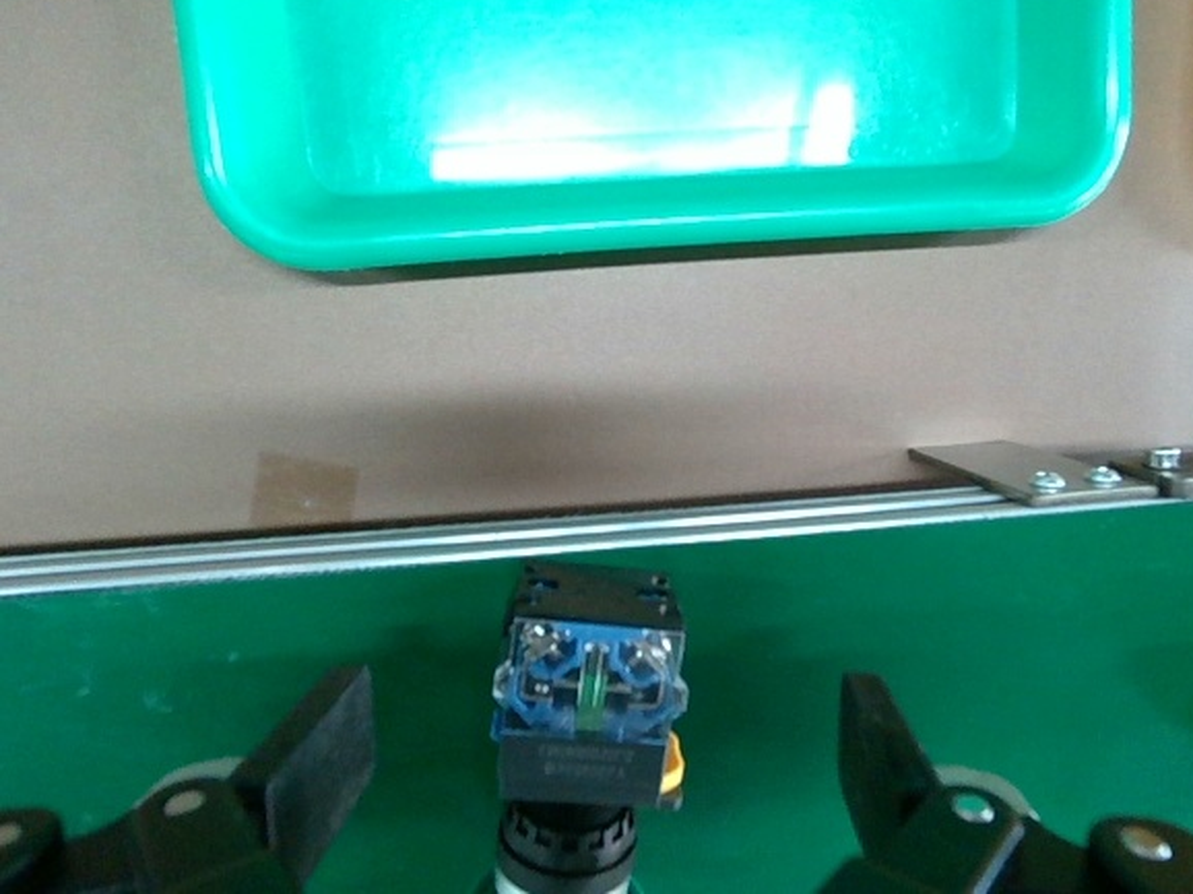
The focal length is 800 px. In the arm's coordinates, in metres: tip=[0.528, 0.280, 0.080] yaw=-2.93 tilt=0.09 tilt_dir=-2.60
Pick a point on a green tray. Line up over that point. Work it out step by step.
Green tray: at (424, 79)
Going straight down, the gripper lands at: (613, 692)
Gap right in the image ~ -0.049 m
Gap up in the image ~ 0.148 m
Image right, in the arm's axes = (cos(yaw), sin(yaw)) = (cos(-2.93), sin(-2.93)) = (-0.978, -0.210)
Image up, in the arm's axes = (-sin(yaw), cos(yaw)) = (0.210, -0.978)
Move = gap right * image right + gap up * image up = -0.049 * (-0.978, -0.210) + 0.148 * (0.210, -0.978) = (0.079, -0.134) m
New position = tip + move = (0.528, 0.280) + (0.079, -0.134) = (0.607, 0.146) m
Length of the move = sqrt(0.079**2 + (-0.134)**2) = 0.156 m
Lined up already (within 0.02 m)? 0.156 >= 0.02, so no
